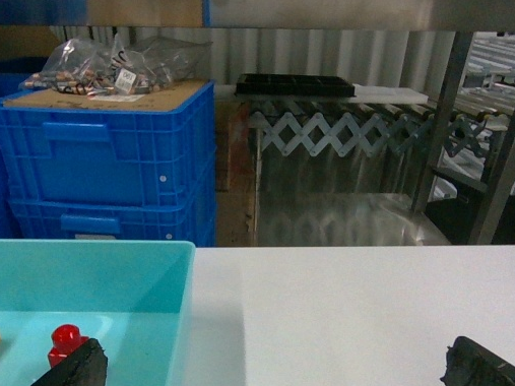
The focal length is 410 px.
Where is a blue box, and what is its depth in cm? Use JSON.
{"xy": [153, 333], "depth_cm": 47.8}
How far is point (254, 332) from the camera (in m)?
0.494
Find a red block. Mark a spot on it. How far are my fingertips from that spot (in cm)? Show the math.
Where the fingertips would meet: pixel (271, 343), depth ≈ 10.1 cm
Red block: pixel (65, 341), depth ≈ 39.0 cm
Forward = object depth − fingertip depth = 39.0 − 10.1 = 28.9 cm
Right of the fingertips ≈ -17.1 cm
Down from the fingertips ≈ 6.3 cm
Straight-line distance = √(forward² + right² + down²) = √(28.9² + (-17.1)² + 6.3²) = 34.2 cm
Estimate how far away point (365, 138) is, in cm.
154.8
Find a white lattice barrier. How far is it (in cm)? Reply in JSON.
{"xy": [341, 130], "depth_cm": 153.8}
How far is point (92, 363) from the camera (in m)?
0.092
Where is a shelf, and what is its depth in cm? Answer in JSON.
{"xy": [514, 150], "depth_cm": 96.0}
